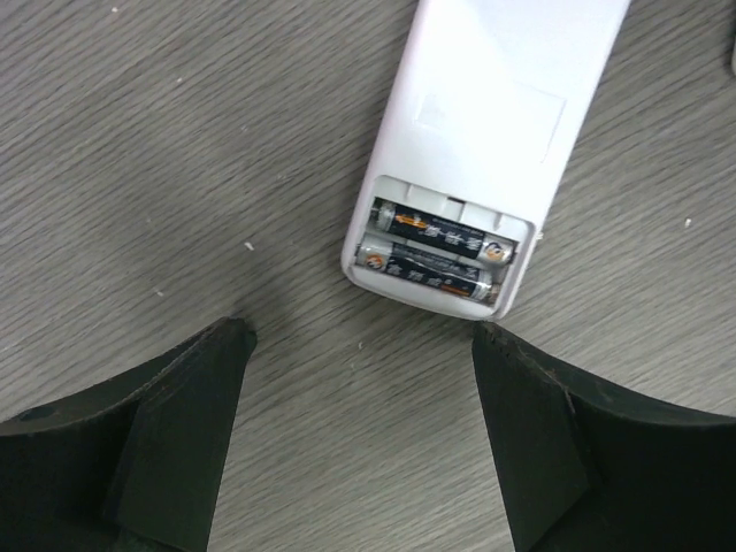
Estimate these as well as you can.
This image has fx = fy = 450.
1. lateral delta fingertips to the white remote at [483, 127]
Right: 1.4 inches.
